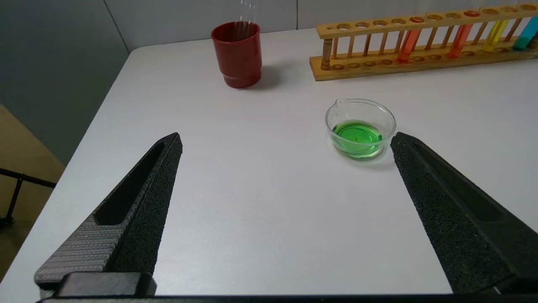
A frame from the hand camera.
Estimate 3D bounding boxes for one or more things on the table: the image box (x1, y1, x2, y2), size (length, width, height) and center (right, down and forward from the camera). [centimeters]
- glass dish: [325, 98, 396, 159], [8.7, 8.6, 3.5], [12.4, -3.0, 36.9] cm

